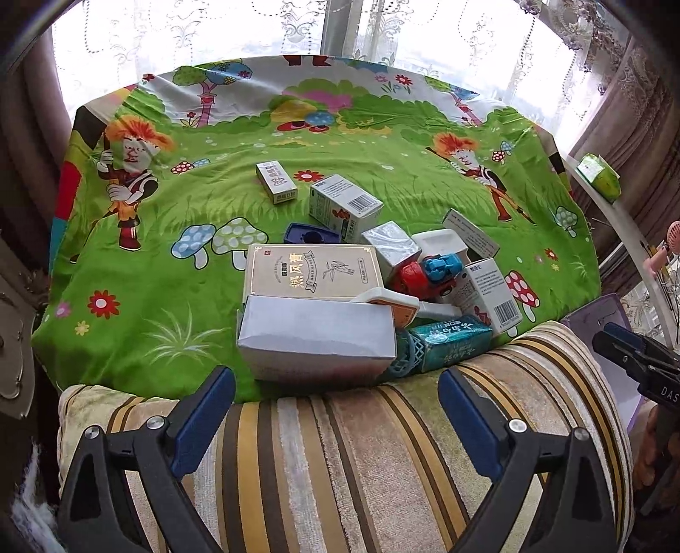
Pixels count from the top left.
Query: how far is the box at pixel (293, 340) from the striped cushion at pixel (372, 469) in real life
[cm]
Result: 7.7 cm
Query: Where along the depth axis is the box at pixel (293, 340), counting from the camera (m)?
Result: 0.136 m
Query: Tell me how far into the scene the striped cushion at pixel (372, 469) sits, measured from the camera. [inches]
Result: 4.0 in
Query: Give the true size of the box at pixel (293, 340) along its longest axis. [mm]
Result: 86 mm
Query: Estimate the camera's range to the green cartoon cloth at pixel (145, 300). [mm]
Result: 189 mm
